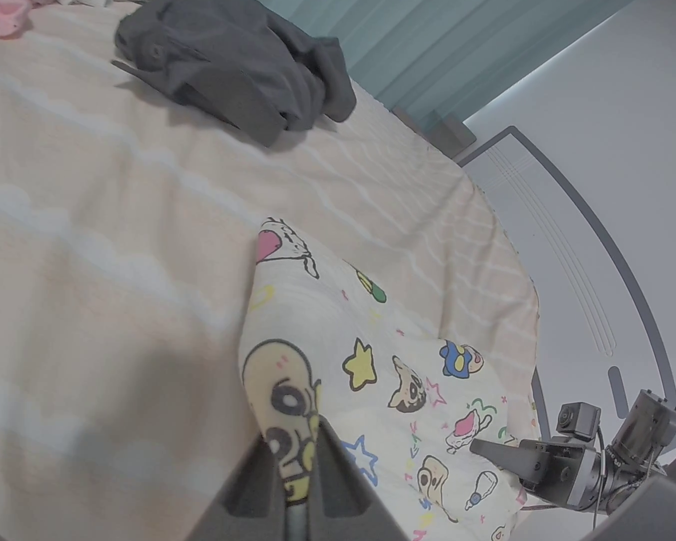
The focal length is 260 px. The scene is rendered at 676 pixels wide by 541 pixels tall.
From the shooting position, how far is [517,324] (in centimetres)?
55.5

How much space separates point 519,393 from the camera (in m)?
0.49

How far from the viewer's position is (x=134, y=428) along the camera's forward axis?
7.0cm

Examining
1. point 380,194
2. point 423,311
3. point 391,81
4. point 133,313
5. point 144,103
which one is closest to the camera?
point 133,313

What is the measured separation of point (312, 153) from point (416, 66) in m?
1.42

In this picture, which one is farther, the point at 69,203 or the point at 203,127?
the point at 203,127

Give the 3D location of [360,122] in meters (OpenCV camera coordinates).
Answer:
(0.058, -0.335, 0.550)

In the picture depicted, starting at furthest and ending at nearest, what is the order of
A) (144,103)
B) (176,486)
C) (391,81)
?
(391,81) → (144,103) → (176,486)

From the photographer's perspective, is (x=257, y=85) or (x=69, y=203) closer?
(x=69, y=203)

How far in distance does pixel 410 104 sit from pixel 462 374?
167.4 cm

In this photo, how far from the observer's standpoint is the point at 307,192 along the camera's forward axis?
0.24 metres

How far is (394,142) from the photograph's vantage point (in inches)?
28.16

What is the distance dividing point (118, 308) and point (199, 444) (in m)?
0.07

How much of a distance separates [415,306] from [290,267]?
220 mm

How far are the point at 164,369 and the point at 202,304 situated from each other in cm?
3.8

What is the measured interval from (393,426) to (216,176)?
0.19m

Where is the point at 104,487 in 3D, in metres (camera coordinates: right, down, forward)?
(-0.081, 0.079, 0.051)

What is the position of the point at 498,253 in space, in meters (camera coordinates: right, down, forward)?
(0.403, -0.043, 0.609)

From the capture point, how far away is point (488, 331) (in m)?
0.46

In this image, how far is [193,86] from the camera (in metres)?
0.15

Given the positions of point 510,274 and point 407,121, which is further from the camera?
point 407,121

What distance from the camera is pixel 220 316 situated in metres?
0.12

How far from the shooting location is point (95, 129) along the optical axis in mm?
107
